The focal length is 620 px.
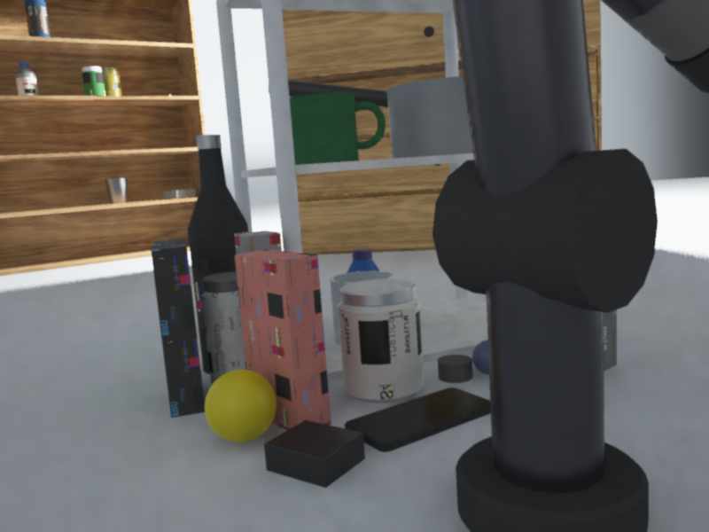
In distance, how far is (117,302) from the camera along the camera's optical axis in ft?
4.387

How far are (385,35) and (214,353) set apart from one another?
3.922 feet

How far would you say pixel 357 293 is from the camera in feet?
2.131

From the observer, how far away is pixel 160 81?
2299 mm

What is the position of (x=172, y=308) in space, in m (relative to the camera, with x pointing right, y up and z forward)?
(-0.189, -0.044, 0.647)

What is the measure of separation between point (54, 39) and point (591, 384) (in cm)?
202.6

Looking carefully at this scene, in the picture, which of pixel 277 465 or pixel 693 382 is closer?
pixel 277 465

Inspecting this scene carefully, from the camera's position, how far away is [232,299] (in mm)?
715

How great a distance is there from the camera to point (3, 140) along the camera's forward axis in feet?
6.716

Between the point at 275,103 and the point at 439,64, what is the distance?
1091mm

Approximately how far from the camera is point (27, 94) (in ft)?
6.506

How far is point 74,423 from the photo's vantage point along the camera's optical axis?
666mm

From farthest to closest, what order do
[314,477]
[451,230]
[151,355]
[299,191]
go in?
[299,191]
[151,355]
[314,477]
[451,230]

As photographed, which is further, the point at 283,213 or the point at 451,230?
the point at 283,213

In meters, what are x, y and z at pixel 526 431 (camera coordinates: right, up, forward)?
(0.109, -0.105, 0.397)

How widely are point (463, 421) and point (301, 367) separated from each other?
0.162 meters

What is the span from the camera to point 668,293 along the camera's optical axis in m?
1.061

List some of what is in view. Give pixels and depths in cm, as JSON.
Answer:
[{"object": "cylinder", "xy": [455, 368], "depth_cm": 70.3}, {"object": "phone", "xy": [418, 418], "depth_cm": 59.3}]
